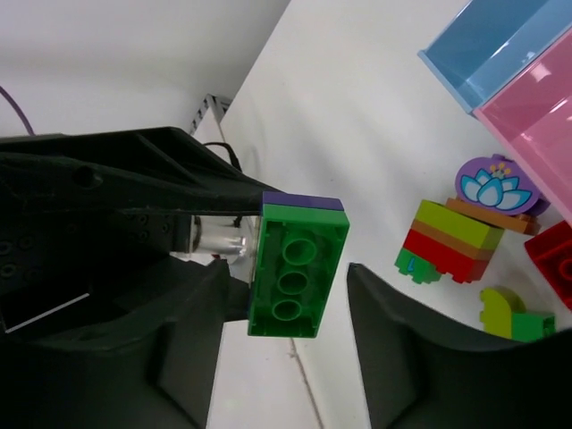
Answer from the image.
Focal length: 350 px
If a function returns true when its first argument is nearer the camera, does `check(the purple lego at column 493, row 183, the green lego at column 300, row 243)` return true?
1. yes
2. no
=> 2
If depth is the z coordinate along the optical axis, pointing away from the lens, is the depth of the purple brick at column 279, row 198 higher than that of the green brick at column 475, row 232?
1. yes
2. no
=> 2
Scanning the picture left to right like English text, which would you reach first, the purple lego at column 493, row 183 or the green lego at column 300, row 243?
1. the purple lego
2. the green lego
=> 2
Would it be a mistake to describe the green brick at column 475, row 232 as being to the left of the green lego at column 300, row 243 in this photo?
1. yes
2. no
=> 1
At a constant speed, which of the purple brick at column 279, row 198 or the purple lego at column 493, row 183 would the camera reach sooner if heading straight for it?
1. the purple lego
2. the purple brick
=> 2
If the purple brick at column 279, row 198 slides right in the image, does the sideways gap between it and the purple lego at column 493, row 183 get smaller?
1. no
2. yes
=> 2
